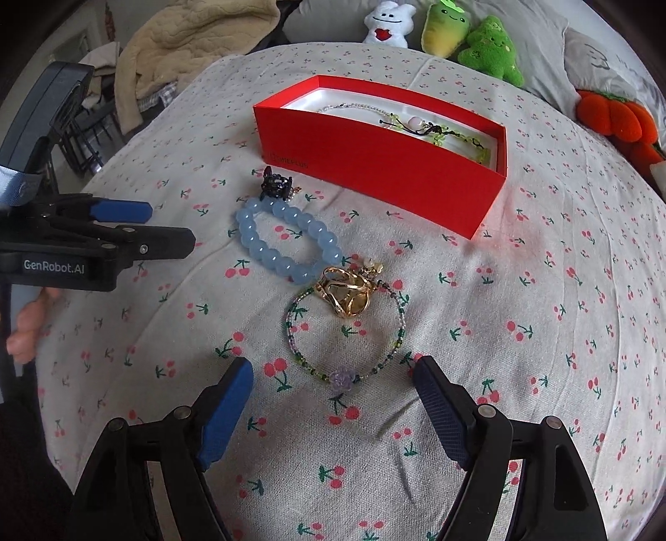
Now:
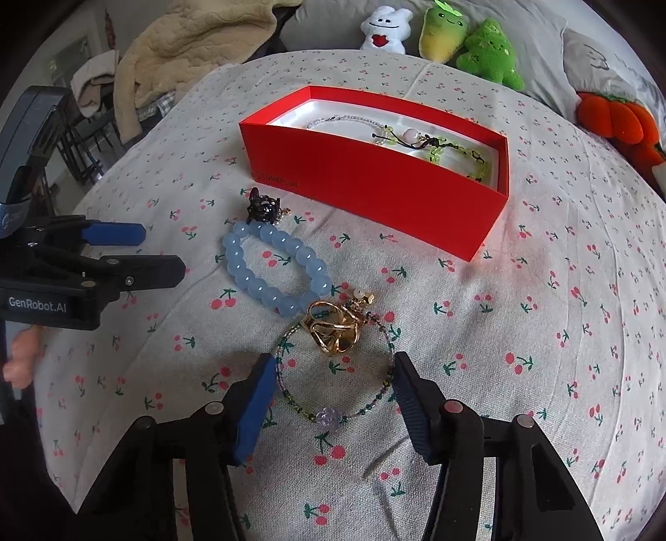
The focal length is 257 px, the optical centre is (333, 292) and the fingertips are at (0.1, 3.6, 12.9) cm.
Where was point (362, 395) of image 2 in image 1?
[374, 357]
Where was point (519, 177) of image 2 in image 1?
[517, 165]
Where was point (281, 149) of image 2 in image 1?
[293, 131]
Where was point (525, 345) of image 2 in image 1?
[524, 315]
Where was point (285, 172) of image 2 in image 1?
[296, 153]
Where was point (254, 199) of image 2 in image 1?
[268, 176]
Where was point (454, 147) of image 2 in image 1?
[455, 135]
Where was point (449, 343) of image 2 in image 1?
[454, 311]
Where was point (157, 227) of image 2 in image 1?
[167, 205]
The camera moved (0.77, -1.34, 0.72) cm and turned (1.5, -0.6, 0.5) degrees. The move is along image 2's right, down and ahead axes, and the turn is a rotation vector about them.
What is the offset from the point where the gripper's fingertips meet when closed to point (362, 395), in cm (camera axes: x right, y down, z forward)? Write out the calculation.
In image 1: (374, 357)
Lens distortion: too large to triangulate
Depth by eye ≈ 10.9 cm
Right of the camera ≈ 1.3 cm
Down from the camera ≈ 4.6 cm
Offset = (right, down, depth) − fingertips = (1.3, 4.6, 10.9) − (0.1, 3.6, 12.9) = (1.2, 1.0, -2.0) cm
Between the fingers? yes
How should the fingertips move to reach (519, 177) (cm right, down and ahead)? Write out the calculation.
In image 1: (517, 165)
Lens distortion: too large to triangulate
Depth by eye ≈ 17.9 cm
Right of the camera ≈ 17.7 cm
Down from the camera ≈ -11.0 cm
Offset = (right, down, depth) − fingertips = (17.7, -11.0, 17.9) − (0.1, 3.6, 12.9) = (17.6, -14.6, 5.0) cm
Between the fingers? no
